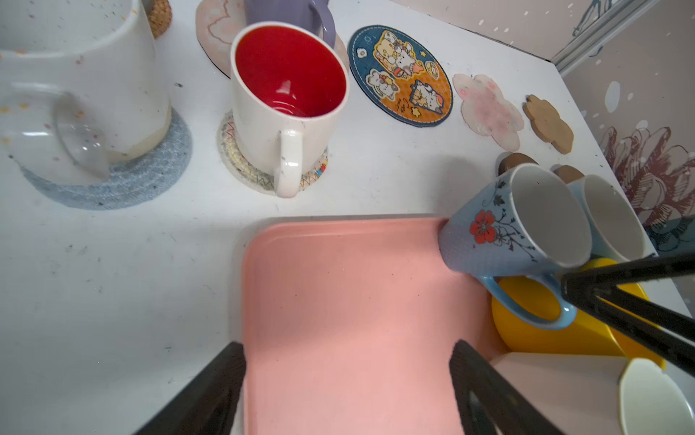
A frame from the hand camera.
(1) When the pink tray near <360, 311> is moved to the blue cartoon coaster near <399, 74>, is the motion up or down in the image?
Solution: up
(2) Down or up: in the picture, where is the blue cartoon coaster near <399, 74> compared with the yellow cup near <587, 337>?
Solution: up
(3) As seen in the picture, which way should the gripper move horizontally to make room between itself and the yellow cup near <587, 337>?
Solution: left
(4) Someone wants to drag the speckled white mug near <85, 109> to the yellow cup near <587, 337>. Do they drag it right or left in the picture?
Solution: right
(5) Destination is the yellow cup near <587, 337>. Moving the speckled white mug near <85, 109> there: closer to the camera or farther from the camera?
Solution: farther
